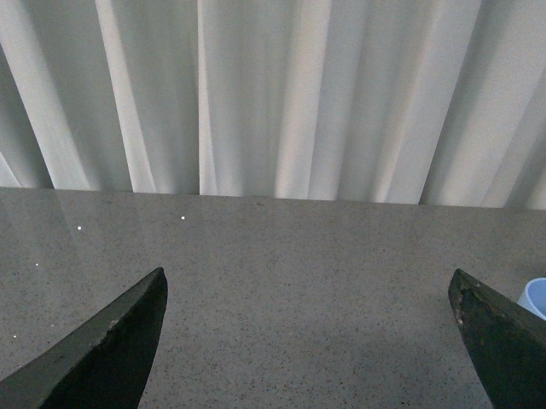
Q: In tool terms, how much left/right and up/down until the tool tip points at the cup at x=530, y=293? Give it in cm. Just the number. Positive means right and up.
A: [25.2, -17.5]
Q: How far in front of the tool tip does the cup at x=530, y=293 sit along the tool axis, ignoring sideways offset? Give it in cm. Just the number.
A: 17.5
